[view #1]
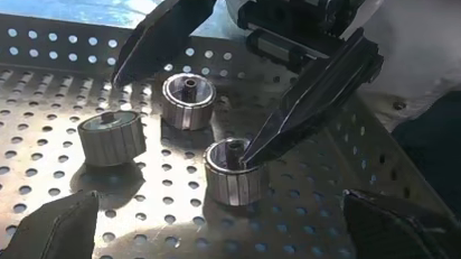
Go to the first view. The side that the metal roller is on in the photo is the left.
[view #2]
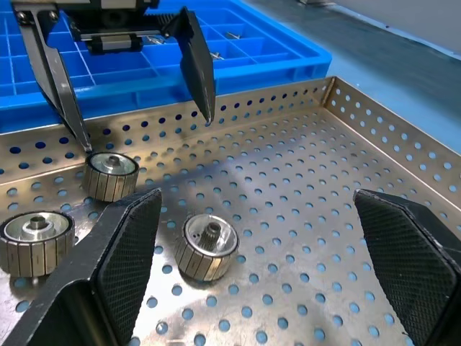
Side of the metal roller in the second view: left.
